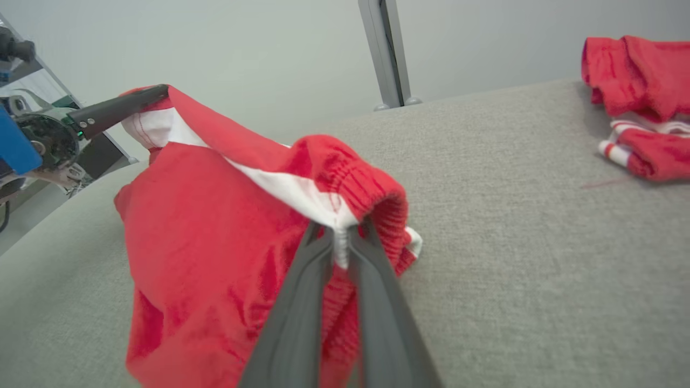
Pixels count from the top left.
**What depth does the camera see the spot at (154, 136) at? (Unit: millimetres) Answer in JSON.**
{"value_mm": 252}

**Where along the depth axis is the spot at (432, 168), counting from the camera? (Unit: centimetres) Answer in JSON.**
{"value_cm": 19.8}

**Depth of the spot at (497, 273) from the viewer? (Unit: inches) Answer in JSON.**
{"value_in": 5.0}

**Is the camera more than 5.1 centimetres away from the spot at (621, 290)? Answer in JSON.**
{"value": true}

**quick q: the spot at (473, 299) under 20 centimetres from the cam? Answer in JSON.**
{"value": true}

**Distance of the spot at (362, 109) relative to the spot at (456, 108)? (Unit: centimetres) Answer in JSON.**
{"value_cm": 37.8}

